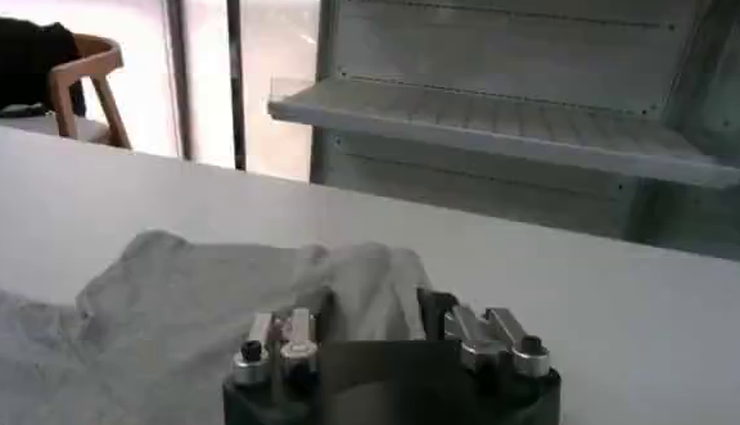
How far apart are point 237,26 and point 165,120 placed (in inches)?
47.75

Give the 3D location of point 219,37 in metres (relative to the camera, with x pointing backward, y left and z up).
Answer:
(-1.550, 0.553, 0.639)

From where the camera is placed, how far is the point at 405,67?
98.4 centimetres

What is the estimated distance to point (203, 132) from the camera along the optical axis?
176.7cm

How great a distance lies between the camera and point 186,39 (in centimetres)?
159.7

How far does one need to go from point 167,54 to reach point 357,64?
1021 mm

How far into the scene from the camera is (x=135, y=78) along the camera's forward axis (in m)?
1.772

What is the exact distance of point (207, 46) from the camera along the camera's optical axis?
5.193 ft

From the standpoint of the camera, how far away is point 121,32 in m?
1.690

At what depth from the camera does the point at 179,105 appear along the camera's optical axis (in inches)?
67.95

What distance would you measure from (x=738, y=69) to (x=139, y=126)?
2.033 metres

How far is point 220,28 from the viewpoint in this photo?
1531 mm

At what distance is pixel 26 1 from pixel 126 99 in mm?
542

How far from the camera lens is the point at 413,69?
98.0cm

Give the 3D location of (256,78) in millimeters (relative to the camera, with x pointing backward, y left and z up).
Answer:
(-1102, 296, 346)

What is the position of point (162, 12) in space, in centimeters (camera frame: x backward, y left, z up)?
(-157.0, 77.4, 74.5)
